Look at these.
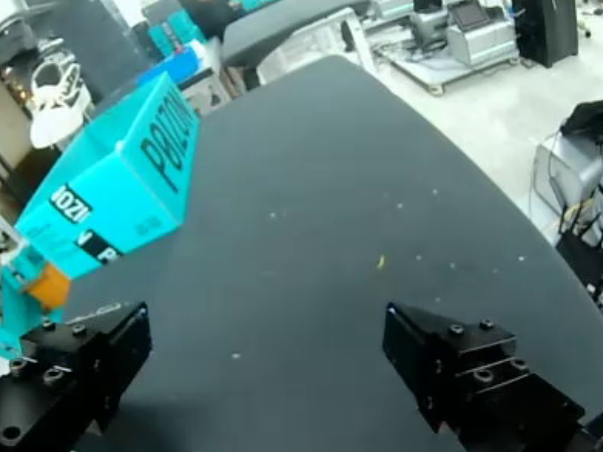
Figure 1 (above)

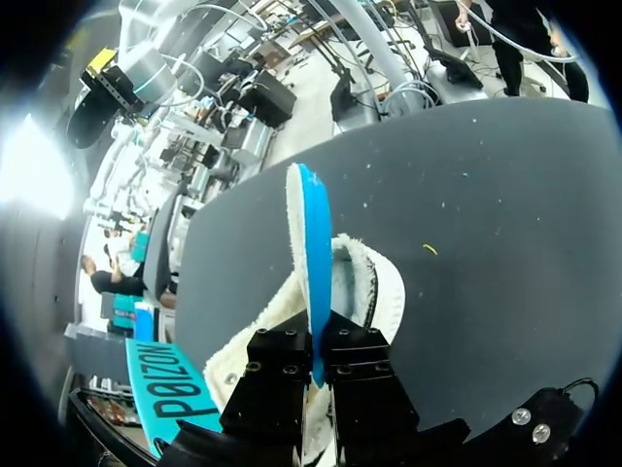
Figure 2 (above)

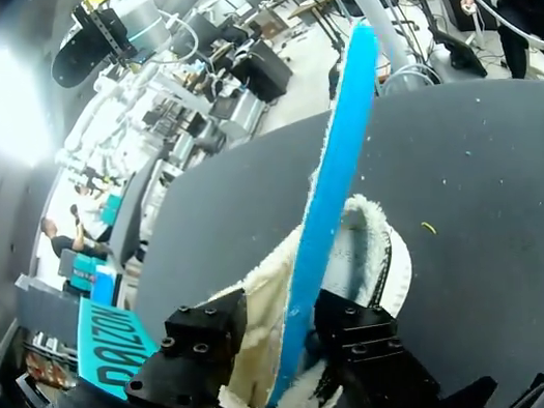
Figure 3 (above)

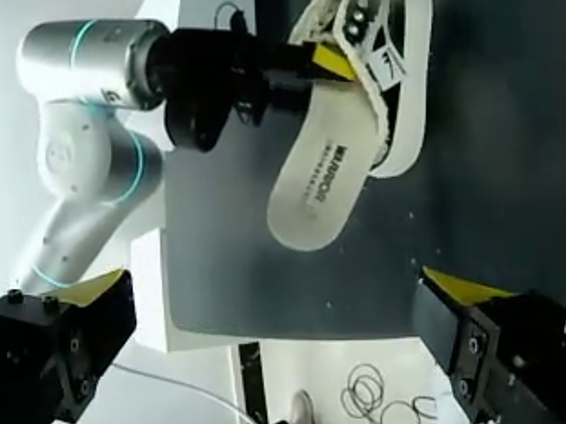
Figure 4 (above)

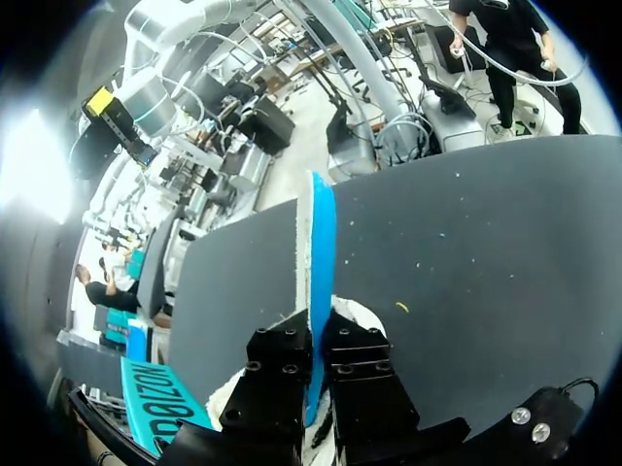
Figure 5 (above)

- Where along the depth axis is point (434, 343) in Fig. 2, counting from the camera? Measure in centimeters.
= 11.6
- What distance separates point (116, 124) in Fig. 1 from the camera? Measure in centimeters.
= 70.4
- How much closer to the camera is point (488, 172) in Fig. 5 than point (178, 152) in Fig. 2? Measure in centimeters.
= 244.7
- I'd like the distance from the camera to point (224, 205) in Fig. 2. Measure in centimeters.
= 38.7
